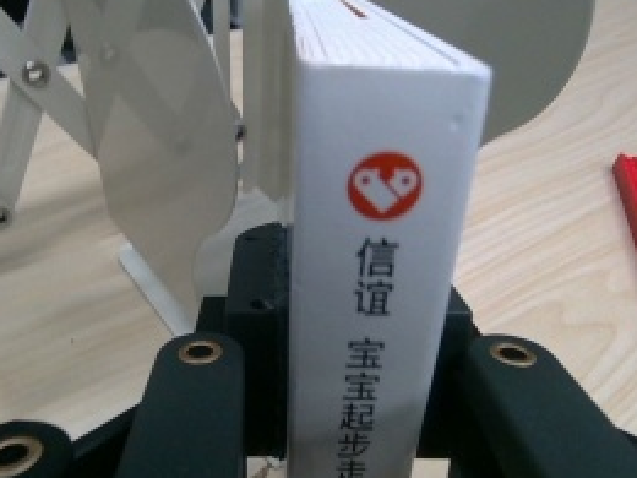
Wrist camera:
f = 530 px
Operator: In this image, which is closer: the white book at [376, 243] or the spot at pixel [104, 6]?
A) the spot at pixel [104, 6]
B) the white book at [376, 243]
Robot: B
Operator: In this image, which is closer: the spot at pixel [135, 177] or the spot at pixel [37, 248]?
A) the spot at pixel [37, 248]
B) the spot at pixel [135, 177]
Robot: B
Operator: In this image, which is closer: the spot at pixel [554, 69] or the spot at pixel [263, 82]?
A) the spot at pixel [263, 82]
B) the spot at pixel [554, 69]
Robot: B
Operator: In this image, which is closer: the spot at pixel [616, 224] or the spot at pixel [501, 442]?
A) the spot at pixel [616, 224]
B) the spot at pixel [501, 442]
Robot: B
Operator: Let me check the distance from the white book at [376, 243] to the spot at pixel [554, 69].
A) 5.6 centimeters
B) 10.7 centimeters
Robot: B
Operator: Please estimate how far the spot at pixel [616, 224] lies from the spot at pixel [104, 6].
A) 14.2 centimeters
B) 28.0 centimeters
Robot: B
